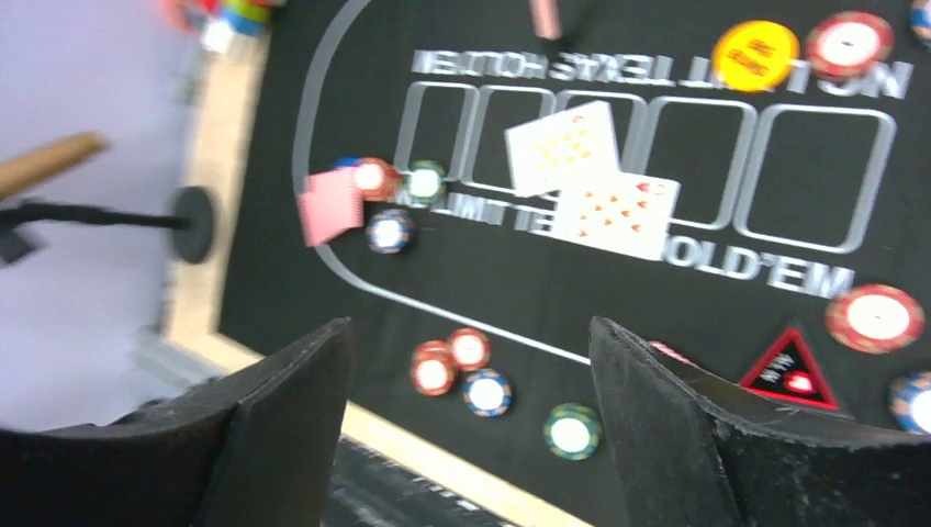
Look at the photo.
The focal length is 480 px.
### If y counts upward from the bottom of the image, does max(y of the card seen at 560,145, y of the green chip seen at 573,425) equal the y of the card seen at 560,145?
[1] yes
[2] no
[1] yes

### Would a sideways shift to the camera's right take the gripper away from or toward the green chip seen at 573,425?
[1] toward
[2] away from
[1] toward

### If a tag for the gripper must sit beside it facing the green chip seen at 573,425, should it go on the gripper's left or right side?
[1] right
[2] left
[1] right

